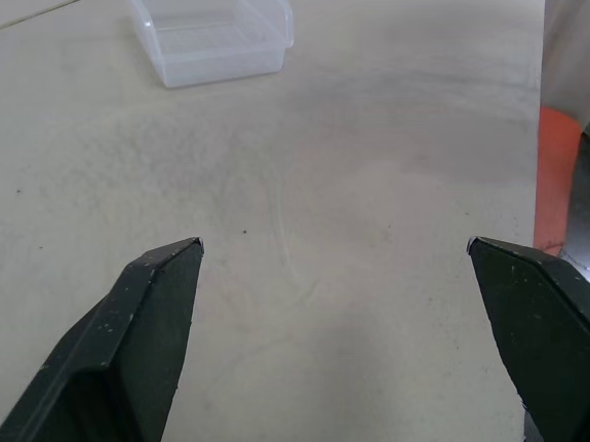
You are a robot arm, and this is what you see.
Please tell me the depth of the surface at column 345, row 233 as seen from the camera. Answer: Roughly 0.195 m.
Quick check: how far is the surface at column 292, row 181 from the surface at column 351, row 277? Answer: Roughly 0.067 m.
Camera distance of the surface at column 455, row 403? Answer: Roughly 0.143 m.
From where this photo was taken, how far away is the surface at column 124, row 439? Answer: Roughly 0.066 m.
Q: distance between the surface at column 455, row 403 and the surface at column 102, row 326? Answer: Roughly 0.129 m.
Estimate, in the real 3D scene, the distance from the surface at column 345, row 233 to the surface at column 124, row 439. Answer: Roughly 0.143 m.
